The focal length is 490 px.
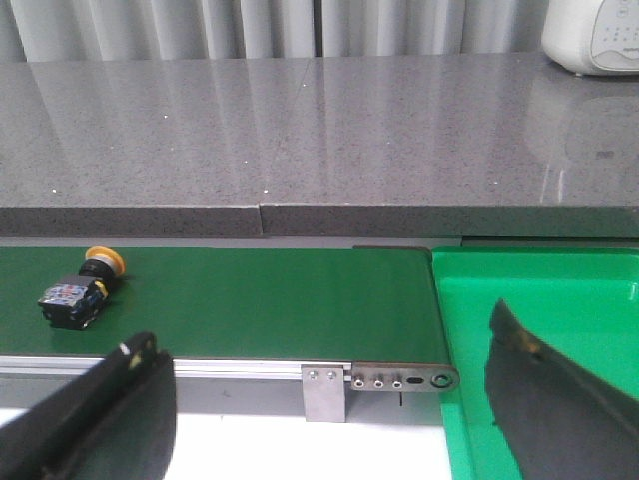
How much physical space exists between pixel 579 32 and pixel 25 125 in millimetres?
901

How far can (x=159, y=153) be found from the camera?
0.667 m

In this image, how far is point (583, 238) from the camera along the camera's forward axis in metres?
0.535

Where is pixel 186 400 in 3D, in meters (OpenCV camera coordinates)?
(-0.116, 0.153, 0.441)

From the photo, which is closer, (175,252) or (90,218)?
(175,252)

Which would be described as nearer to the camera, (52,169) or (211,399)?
(211,399)

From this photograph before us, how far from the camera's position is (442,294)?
54.2cm

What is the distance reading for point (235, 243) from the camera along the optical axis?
56.1 cm

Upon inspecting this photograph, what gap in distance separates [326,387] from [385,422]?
0.219ft

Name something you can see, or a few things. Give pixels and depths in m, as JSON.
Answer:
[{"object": "green bin", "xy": [539, 299], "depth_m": 0.528}, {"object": "button", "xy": [80, 289], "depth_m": 0.424}, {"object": "white appliance", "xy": [594, 36], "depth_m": 0.791}]

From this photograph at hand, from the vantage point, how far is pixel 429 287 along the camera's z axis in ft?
1.469

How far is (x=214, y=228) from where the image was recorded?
55.2 cm

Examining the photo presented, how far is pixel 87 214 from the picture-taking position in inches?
21.82

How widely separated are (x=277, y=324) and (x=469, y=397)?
0.181m

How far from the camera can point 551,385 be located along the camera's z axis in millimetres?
86

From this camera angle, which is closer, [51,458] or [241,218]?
[51,458]

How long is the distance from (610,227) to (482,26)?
0.688m

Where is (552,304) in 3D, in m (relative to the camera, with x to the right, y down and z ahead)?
(0.248, 0.080, 0.520)
